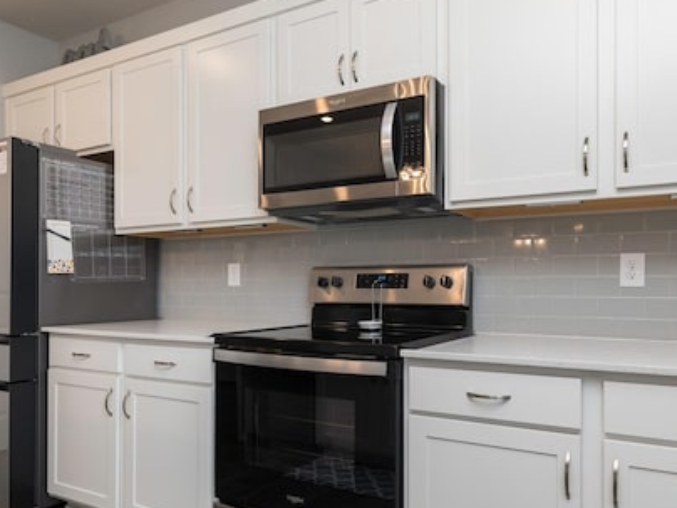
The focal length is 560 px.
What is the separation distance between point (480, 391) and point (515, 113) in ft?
2.90

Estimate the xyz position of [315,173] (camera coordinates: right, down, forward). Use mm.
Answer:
(-77, -298, 2112)

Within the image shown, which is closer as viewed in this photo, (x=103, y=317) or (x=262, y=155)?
(x=262, y=155)

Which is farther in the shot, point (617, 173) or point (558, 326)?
point (558, 326)

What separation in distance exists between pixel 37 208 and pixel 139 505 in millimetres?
1395

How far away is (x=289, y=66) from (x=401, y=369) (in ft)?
4.32

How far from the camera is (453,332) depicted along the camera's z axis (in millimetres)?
1933

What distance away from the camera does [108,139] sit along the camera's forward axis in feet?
9.65

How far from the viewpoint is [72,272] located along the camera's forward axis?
2.80 metres

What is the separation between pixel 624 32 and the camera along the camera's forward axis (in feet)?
5.15

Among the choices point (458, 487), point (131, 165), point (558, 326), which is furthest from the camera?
point (131, 165)

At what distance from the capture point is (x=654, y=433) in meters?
1.27

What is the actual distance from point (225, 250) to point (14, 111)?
1547mm

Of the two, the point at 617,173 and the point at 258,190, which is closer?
the point at 617,173

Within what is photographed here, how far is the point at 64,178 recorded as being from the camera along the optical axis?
2806 mm

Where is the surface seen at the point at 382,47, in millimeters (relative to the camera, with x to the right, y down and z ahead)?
(166, -739, 2033)

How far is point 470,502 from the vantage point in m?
1.52

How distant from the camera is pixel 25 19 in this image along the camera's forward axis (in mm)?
3600

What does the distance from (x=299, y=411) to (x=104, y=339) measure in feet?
3.57

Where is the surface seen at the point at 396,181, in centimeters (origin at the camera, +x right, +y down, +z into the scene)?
(20, -24, 189)

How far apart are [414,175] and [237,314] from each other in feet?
4.58

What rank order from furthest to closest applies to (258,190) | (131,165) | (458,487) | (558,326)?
(131,165)
(258,190)
(558,326)
(458,487)

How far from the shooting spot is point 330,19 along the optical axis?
2168mm
